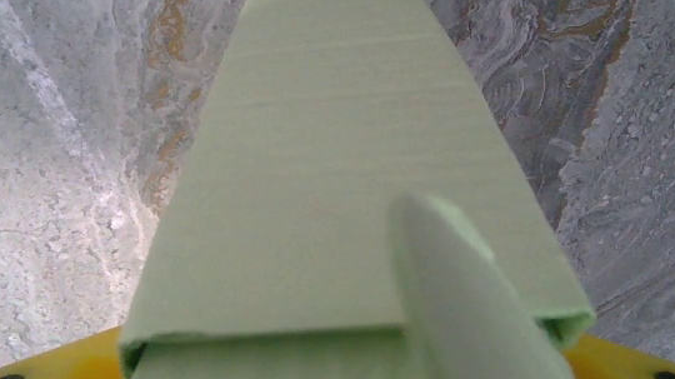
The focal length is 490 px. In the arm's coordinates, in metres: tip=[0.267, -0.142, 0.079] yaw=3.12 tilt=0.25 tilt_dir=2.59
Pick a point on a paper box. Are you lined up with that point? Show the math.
Paper box: at (344, 178)
Where the gripper would land: (284, 138)
Offset right in the picture ≈ 0.001 m
Offset up in the picture ≈ 0.038 m (measured in the arm's xy plane; from this camera angle, the point appears below the landing spot)
Picture right, in the arm's axes = (cos(yaw), sin(yaw)) = (cos(3.12), sin(3.12)) = (-1.000, 0.022)
Picture up, in the arm's axes = (-sin(yaw), cos(yaw)) = (-0.022, -1.000)
Move = offset right * picture right + offset up * picture up = 0.001 * (-1.000, 0.022) + 0.038 * (-0.022, -1.000) = (-0.002, -0.038) m
Goal = tip + move = (0.267, -0.142) + (-0.002, -0.038) = (0.265, -0.180) m
Distance to move = sqrt((-0.002)^2 + (-0.038)^2) = 0.038 m
Lined up (within 0.02 m)? 0.038 >= 0.02, so no
